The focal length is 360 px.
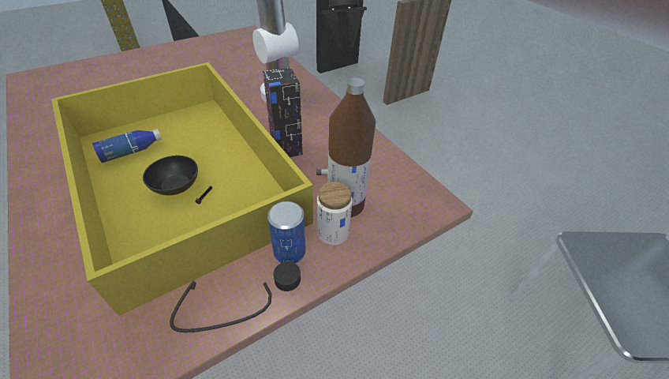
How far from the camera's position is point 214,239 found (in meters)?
0.644

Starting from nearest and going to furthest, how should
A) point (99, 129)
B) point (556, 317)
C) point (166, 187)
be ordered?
point (166, 187) → point (99, 129) → point (556, 317)

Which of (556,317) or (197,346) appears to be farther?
(556,317)

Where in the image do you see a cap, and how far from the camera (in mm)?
(287,276), 667 mm

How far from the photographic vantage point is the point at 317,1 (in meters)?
2.583

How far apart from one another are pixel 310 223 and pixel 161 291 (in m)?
0.316

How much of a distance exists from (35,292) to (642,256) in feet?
5.503

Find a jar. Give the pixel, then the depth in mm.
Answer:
[334, 212], 670 mm

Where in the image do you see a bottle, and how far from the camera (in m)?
[125, 144], 0.890 m

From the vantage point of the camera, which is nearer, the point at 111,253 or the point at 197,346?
the point at 197,346

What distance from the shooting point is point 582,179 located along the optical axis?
214.0 centimetres

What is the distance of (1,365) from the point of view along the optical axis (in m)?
1.319

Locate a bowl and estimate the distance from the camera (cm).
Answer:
(170, 174), 86.8 cm

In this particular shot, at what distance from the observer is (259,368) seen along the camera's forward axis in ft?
4.398

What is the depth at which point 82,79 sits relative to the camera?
1188 mm

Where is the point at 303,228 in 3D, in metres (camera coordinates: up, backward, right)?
(-0.073, -0.664, -0.058)

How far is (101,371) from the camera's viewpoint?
56.5 centimetres

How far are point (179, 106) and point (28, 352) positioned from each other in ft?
2.335

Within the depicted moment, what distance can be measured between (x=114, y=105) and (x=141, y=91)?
0.079 meters

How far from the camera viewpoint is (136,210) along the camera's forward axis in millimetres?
795

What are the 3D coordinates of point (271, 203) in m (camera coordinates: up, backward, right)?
(-0.026, -0.670, -0.118)
